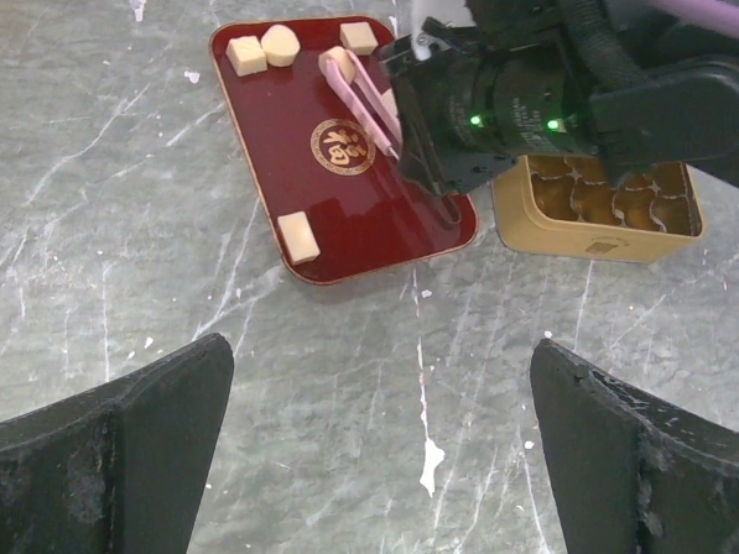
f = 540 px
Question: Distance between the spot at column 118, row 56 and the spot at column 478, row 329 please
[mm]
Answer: 359 mm.

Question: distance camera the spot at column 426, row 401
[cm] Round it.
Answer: 40 cm.

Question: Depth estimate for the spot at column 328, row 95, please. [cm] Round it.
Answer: 47 cm.

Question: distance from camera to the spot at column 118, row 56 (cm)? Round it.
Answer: 43 cm.

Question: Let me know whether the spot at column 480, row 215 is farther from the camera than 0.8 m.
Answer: No.

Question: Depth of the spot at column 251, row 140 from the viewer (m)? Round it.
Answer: 0.44 m.

